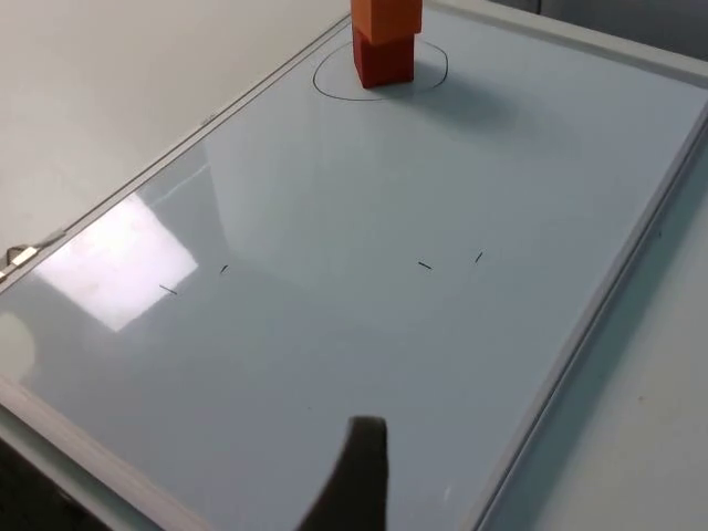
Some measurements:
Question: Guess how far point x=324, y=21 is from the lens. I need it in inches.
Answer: Around 29.8 inches.

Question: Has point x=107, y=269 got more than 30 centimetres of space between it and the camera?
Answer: Yes.

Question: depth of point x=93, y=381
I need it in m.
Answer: Around 0.447 metres.

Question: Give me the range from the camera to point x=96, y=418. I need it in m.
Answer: Around 0.427 metres.

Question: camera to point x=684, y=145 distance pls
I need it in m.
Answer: Around 0.582 metres.

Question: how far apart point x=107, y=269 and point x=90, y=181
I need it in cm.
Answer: Around 11.6 centimetres.

